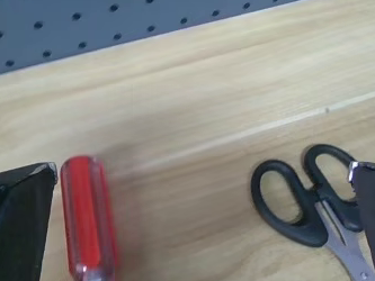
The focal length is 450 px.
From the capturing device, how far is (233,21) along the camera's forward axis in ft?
1.066

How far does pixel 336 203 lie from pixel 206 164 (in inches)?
2.78

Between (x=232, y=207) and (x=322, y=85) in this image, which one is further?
(x=322, y=85)

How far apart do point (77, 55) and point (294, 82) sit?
146mm

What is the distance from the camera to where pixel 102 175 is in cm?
22.5

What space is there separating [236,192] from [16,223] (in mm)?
173

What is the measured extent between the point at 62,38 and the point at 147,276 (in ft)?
0.525

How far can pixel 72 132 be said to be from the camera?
264mm

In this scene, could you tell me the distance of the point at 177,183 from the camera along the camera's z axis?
9.50 inches

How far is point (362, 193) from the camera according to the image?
0.344ft

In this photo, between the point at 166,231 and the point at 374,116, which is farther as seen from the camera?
the point at 374,116

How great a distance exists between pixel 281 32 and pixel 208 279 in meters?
0.188

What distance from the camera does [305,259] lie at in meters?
0.222

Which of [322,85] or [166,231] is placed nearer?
[166,231]

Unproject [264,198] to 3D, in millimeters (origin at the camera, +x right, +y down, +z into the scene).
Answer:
(41, 31, 242)

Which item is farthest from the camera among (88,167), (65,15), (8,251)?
(65,15)

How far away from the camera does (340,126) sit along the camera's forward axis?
269 mm

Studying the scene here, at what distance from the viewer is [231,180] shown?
0.800 feet

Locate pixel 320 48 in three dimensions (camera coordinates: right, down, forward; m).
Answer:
(0.092, -0.064, 0.311)

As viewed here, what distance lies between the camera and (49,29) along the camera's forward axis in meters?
0.274

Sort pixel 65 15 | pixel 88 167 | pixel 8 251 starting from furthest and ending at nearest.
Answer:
pixel 65 15 → pixel 88 167 → pixel 8 251

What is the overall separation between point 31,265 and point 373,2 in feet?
1.103

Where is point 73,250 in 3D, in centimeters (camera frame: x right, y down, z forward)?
(-4.9, 4.8, 19.1)
